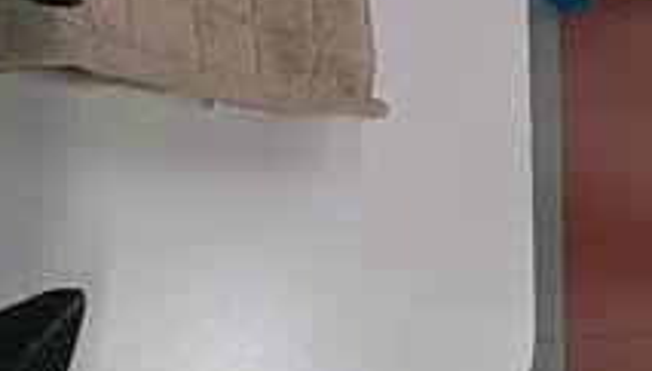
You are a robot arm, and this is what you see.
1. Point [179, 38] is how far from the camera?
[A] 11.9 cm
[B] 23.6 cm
B
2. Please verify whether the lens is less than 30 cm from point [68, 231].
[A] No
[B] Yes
B
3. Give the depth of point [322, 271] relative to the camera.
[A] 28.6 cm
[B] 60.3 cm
A
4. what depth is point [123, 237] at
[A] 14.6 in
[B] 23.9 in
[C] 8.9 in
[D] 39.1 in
C
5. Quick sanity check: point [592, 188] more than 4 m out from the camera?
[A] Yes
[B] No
B
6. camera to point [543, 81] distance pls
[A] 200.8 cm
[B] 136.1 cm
A
